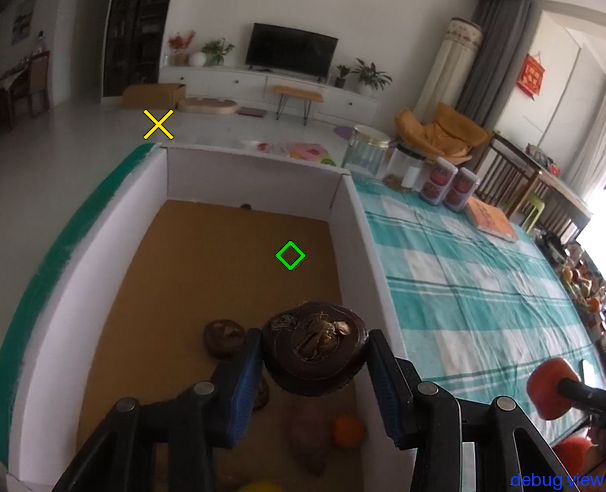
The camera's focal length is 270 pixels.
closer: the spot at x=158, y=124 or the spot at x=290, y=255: the spot at x=290, y=255
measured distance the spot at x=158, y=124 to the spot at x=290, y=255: 219.5 centimetres
